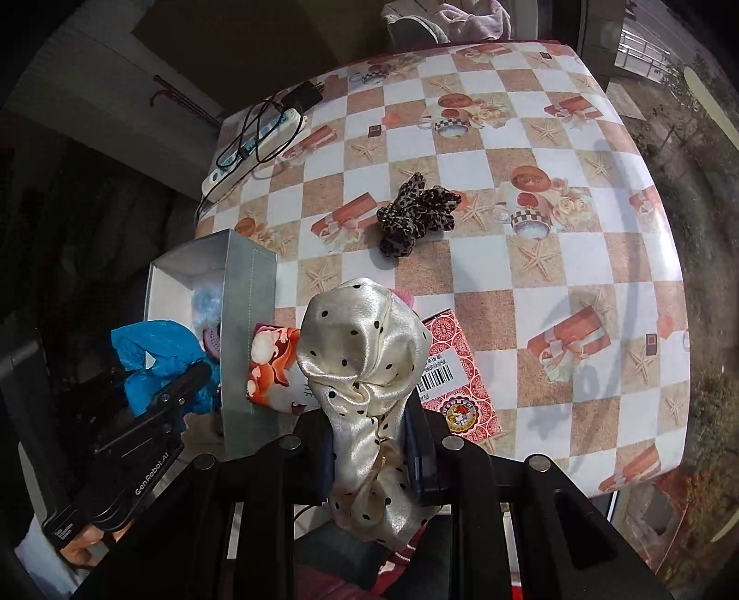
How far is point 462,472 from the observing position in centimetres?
6.5

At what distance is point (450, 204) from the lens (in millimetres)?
282

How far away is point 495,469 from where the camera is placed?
6.9 centimetres

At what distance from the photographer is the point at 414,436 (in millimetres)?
84

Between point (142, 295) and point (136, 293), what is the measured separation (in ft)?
0.37

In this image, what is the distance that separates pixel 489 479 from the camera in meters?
0.06

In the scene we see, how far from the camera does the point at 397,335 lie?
0.344 feet

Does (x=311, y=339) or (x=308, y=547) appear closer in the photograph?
(x=311, y=339)

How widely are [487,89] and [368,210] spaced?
28.4 cm

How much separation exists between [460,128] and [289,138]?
0.939 ft

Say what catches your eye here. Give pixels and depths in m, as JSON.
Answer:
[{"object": "cream scrunchie", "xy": [364, 351], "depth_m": 0.095}, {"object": "red patterned carton", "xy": [457, 383], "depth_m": 0.145}]

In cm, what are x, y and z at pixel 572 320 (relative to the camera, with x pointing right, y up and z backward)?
(21.6, -0.6, -25.4)

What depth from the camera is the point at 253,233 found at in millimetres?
409

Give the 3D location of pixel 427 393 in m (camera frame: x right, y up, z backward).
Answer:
(0.030, -0.044, -0.150)

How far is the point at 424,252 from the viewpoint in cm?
31.7

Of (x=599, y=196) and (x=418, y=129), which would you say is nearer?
(x=599, y=196)

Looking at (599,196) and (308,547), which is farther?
(308,547)

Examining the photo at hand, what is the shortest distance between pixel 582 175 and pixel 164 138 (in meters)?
1.33
